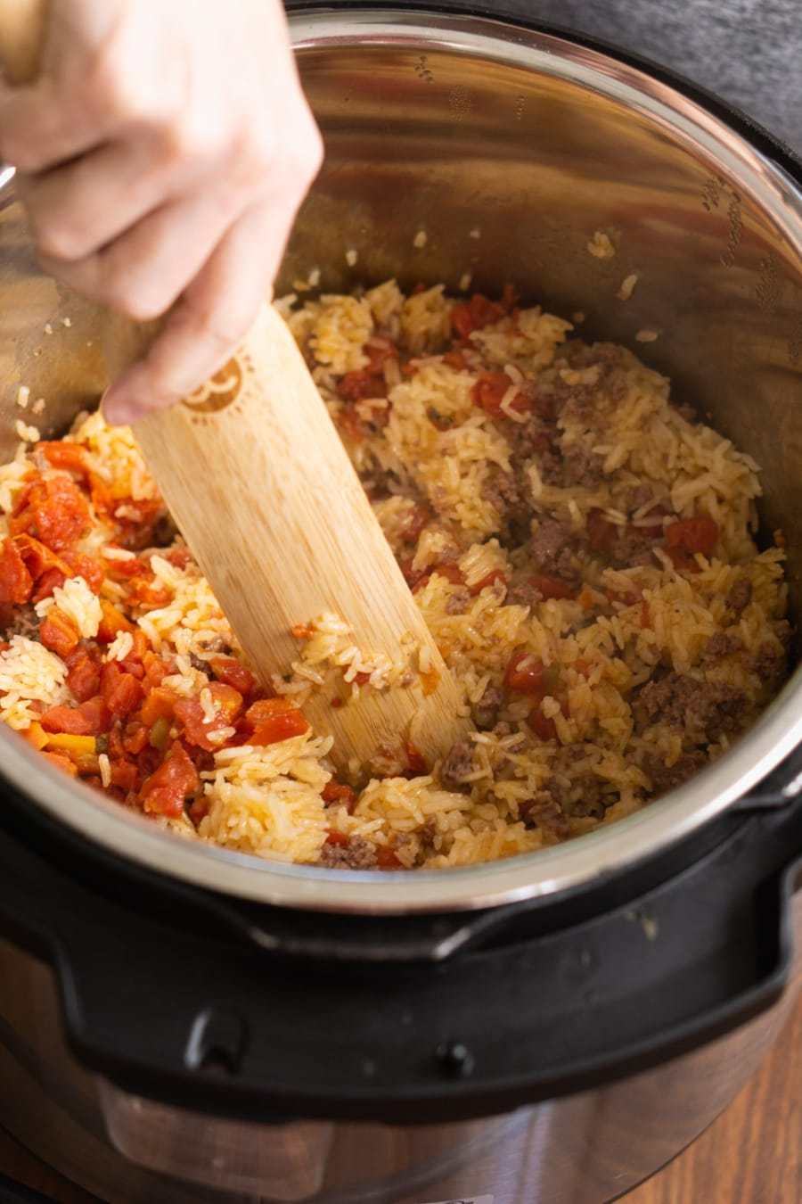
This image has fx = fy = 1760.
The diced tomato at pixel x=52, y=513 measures two centimetres across.
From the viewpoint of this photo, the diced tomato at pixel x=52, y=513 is forty-six centimetres away.
